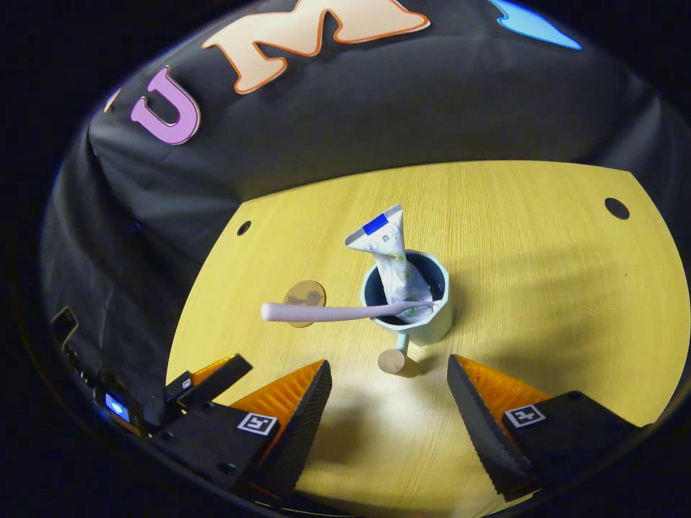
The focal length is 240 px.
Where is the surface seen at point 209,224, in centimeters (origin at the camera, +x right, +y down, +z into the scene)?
(-52.8, -14.7, 76.7)

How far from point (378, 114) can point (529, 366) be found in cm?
48.8

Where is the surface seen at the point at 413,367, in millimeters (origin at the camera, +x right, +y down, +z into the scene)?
(56, 109, 177)

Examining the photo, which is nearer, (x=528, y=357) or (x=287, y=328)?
(x=528, y=357)

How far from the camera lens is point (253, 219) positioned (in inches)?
24.73

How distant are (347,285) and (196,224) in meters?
0.743

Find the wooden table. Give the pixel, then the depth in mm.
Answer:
[558,288], 188 mm

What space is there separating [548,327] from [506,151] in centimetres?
36.5

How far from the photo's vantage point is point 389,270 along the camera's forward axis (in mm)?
181

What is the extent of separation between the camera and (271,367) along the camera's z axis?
316 mm

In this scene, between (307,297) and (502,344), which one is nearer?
(502,344)

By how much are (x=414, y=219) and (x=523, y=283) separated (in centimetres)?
20.6

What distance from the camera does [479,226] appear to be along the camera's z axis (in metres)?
0.296

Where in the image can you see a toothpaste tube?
(389, 252)

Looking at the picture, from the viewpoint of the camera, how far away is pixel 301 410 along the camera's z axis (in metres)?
0.086

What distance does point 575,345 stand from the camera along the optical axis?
141mm

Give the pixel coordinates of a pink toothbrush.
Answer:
(328, 311)

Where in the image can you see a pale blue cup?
[428, 327]

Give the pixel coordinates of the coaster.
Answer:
(304, 293)

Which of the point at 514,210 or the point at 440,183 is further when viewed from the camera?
the point at 440,183

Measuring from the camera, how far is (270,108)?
0.365m

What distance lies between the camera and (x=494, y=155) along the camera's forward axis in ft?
1.099
